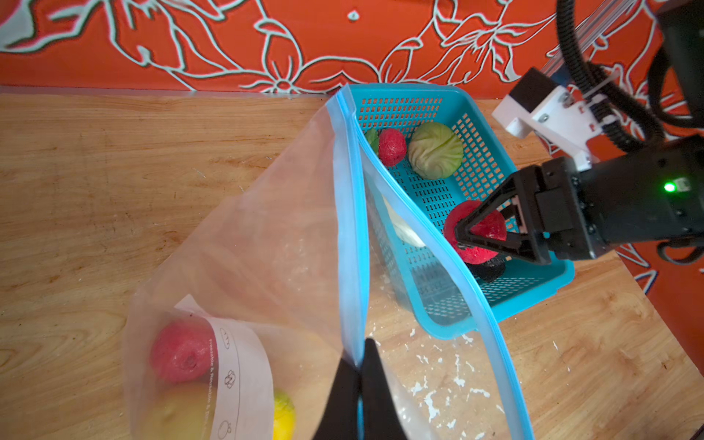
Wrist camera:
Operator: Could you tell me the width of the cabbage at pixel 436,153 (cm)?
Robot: around 9.3 cm
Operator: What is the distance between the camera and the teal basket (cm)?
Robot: around 43.3 cm
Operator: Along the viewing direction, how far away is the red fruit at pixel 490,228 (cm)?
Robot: around 24.0 cm
